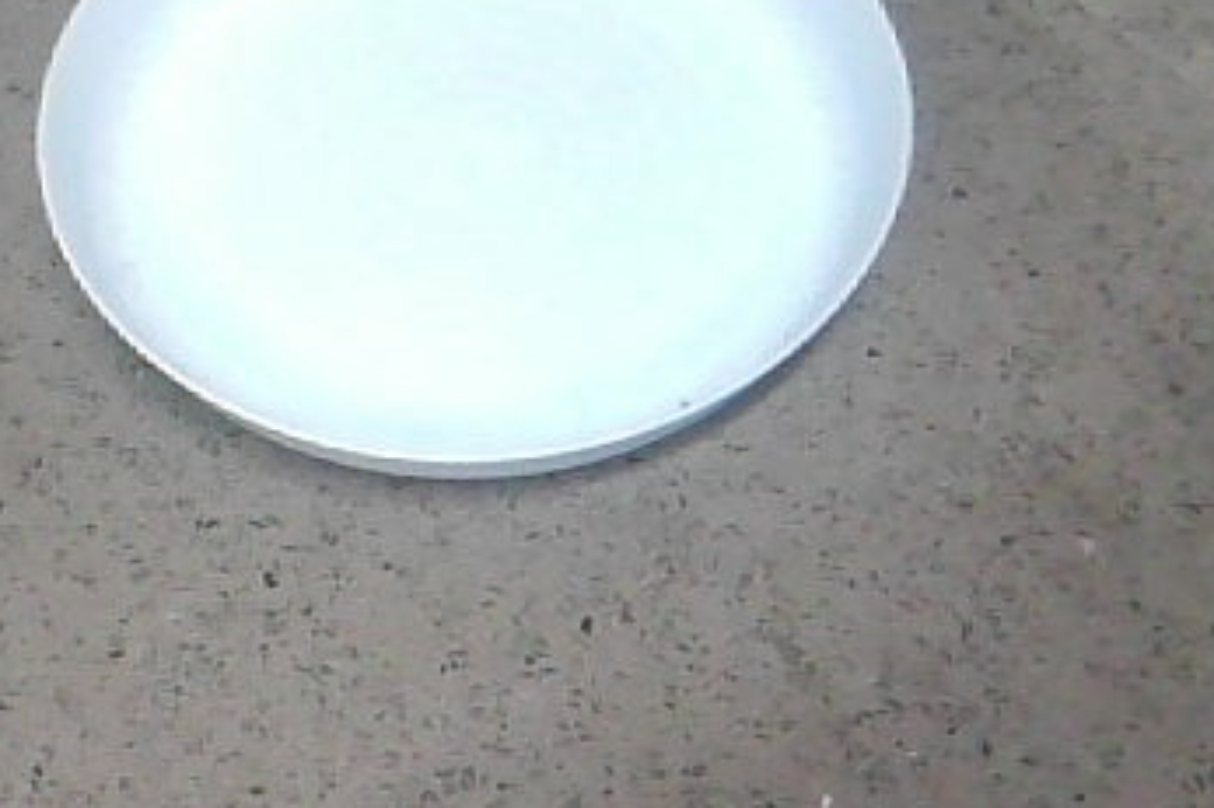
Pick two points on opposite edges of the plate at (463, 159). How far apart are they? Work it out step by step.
Actual span ≈ 18.0 cm
Opposite edges: (40, 159), (907, 159)
Span in pixels = 907 − 40 = 867 px
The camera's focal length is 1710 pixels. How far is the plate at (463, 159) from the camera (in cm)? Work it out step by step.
Distance from the camera = focal length × actual span / span in pixels = 1710 × 18.0 / 867 = 35.5 cm
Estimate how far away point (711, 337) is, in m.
0.35
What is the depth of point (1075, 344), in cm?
34.9
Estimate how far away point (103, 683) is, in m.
0.33
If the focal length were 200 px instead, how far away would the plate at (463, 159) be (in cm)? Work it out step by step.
Distance from the camera = focal length × actual span / span in pixels = 200 × 18.0 / 867 = 4.2 cm
